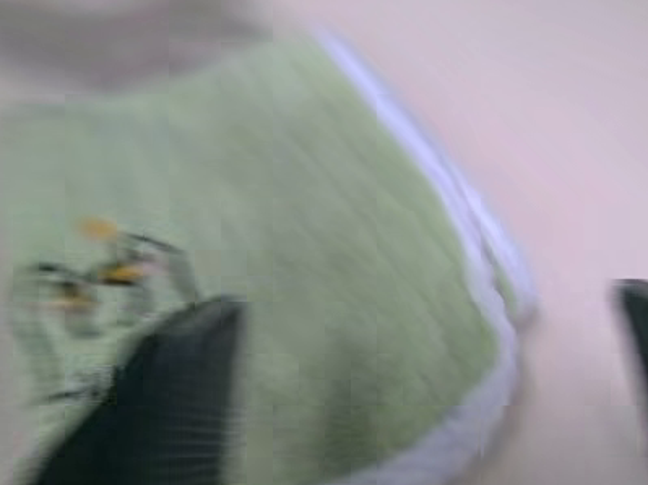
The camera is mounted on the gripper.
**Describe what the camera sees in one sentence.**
A blurry close-up of a folded light green cloth with white edging on a pale surface, with dark gripper fingers at the bottom and right of the frame.

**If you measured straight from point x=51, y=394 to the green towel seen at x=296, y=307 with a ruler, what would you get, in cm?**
about 6.5 centimeters

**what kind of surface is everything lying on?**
a plain, pale pinkish-white surface

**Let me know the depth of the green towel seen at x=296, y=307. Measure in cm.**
about 17.8 centimeters

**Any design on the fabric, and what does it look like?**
Yes, there's a cartoon-like design in black outlines with yellow-orange patches on the left side, though it's blurred.

